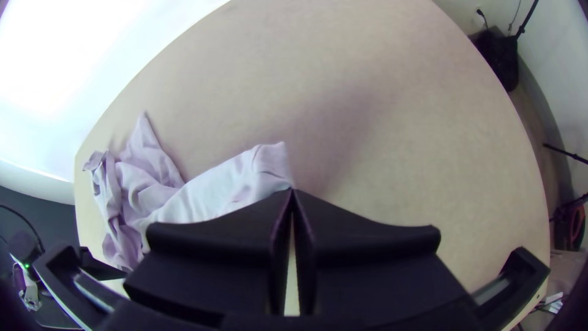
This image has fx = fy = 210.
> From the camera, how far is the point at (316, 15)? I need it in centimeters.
Roughly 27.5 cm
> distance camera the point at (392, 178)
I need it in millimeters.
Roughly 192 mm
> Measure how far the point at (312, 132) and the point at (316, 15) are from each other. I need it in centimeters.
Roughly 18.4 cm
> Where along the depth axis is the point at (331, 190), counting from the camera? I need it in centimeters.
Roughly 20.9 cm
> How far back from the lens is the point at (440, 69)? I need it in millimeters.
Roughly 199 mm
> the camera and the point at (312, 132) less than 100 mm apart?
No
